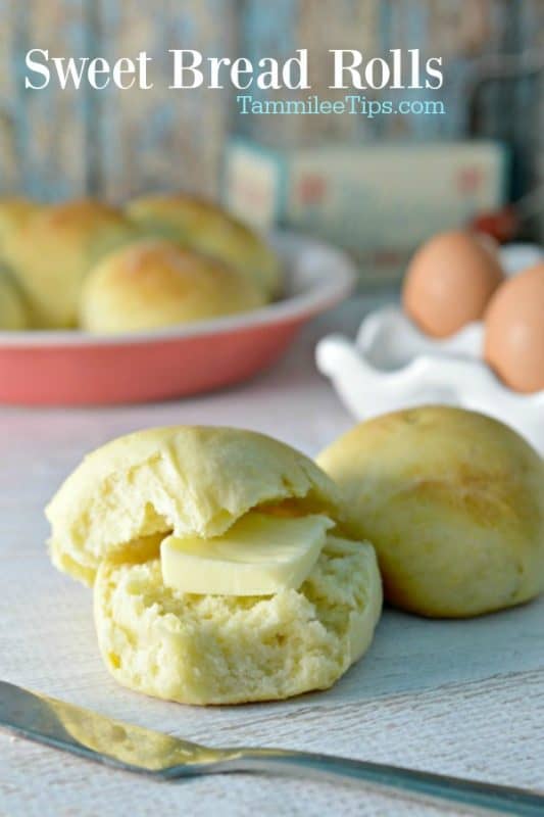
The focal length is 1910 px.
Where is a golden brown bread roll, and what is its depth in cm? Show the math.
Pixel: (161, 288)
Edges: (82, 294), (255, 284)
Size in pixels = √((255 - 82)² + (294 - 284)²) = 173 px
Actual size ≈ 6.7 cm
Distance = focal length · actual size / size in pixels = 1910 · 6.7 / 173 = 74.0 cm
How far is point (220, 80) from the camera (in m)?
1.04
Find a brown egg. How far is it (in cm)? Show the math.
Pixel: (450, 282)
Edges: (418, 326), (481, 237)
Size in pixels = √((481 - 418)² + (326 - 237)²) = 109 px
Actual size ≈ 4.2 cm
Distance = focal length · actual size / size in pixels = 1910 · 4.2 / 109 = 73.6 cm
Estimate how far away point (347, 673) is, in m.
0.52
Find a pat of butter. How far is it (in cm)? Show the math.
Pixel: (246, 556)
Edges: (162, 572), (324, 541)
Size in pixels = √((324 - 162)² + (572 - 541)²) = 165 px
Actual size ≈ 4.4 cm
Distance = focal length · actual size / size in pixels = 1910 · 4.4 / 165 = 50.9 cm
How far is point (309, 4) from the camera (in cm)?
104.1
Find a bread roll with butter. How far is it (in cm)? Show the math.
Pixel: (202, 531)
Edges: (64, 485), (364, 647)
Size in pixels = √((364 - 64)² + (647 - 485)²) = 341 px
Actual size ≈ 9.2 cm
Distance = focal length · actual size / size in pixels = 1910 · 9.2 / 341 = 51.5 cm
